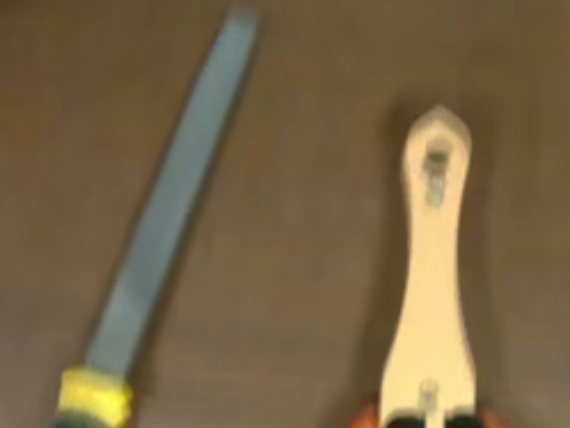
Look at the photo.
The estimated depth of pixel (346,131) from the camera is 300 mm.
The estimated depth of pixel (122,410) from the camera is 295 mm.
The distance between the camera and pixel (385,10) comes out to 303 mm.
Pixel (463,124) lies at roughly 291 mm from the camera.
The distance from pixel (147,10) to pixel (385,10) is 99 mm.
